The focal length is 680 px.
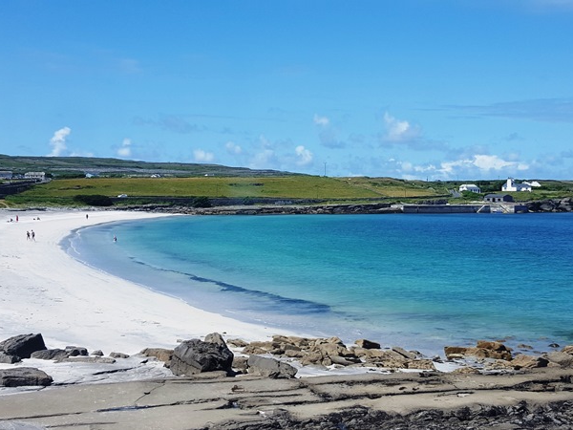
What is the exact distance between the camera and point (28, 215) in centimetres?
7970

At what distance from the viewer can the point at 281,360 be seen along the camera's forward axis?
1487 cm

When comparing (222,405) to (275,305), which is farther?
(275,305)

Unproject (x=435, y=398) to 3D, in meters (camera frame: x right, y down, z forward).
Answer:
(2.56, 3.15, 11.59)

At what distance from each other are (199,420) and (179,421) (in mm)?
301

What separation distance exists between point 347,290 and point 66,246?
79.6 ft

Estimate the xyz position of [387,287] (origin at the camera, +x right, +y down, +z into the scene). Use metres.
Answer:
(4.47, 3.20, 30.01)

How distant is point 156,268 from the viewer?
120ft

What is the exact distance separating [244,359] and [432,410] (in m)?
4.53

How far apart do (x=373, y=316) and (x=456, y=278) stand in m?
12.2

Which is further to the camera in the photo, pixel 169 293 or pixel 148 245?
pixel 148 245

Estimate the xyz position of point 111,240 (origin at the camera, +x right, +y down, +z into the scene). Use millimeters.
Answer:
(-13920, 2015, 54056)

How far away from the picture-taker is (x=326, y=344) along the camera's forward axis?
15732 mm

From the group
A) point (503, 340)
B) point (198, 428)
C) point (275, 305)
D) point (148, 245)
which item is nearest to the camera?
point (198, 428)

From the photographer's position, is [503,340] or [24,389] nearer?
[24,389]

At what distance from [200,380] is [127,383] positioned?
4.27 feet

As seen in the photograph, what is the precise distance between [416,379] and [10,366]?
800cm

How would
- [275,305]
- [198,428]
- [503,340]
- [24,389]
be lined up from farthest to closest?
1. [275,305]
2. [503,340]
3. [24,389]
4. [198,428]

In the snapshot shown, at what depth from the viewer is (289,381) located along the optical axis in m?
12.4

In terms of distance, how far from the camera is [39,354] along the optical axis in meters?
14.3

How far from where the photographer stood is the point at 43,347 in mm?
14810

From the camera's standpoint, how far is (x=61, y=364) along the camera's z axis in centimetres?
1382

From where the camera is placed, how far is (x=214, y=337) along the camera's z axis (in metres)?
14.4
